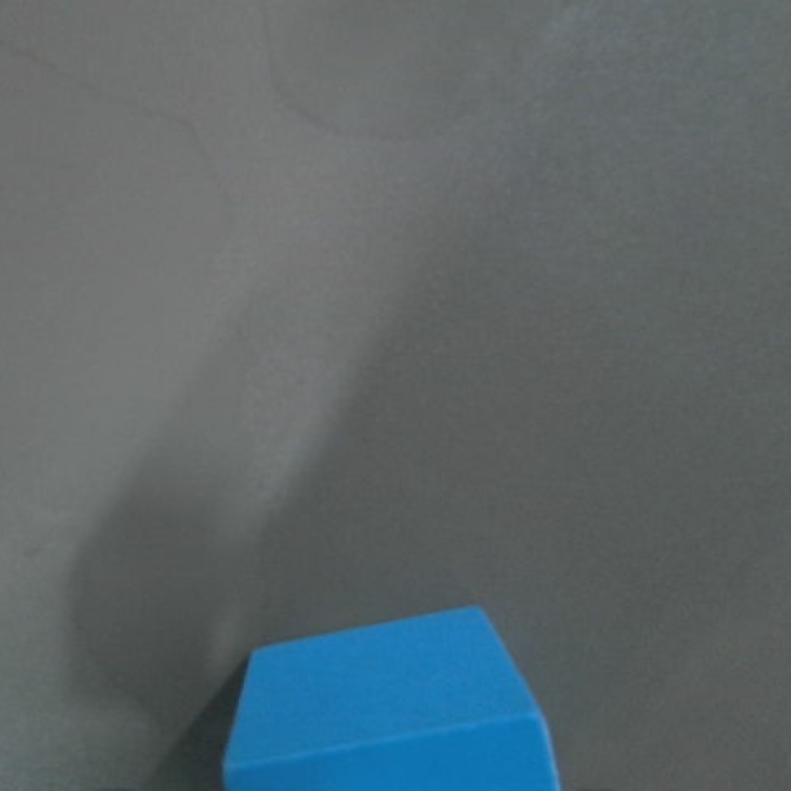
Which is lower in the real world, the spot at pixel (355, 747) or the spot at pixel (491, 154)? spot at pixel (491, 154)
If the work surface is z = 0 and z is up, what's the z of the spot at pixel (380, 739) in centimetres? 5.5
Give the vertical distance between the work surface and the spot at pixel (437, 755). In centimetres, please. 5.6
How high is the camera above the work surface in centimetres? 15.5
